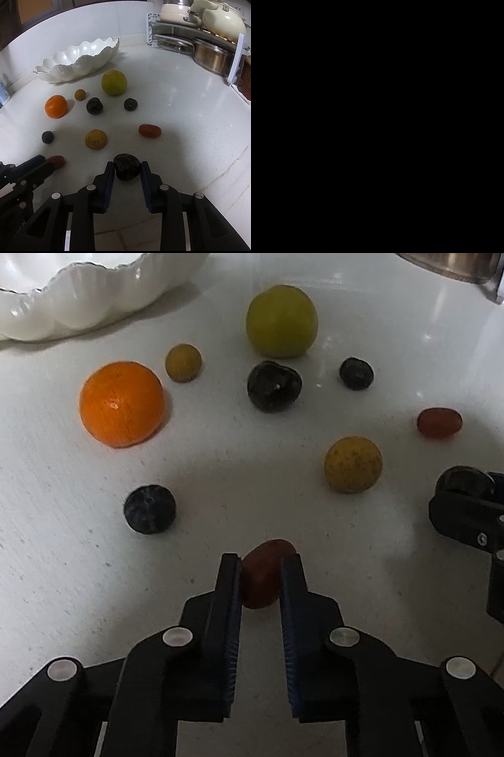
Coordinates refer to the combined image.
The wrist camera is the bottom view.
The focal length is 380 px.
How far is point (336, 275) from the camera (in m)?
0.357
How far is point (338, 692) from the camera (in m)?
0.064
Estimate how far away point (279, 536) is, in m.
0.158
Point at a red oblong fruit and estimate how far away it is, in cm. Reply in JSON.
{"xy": [263, 570], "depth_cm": 12.2}
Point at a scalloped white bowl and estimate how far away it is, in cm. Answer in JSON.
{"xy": [79, 287], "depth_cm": 20.2}
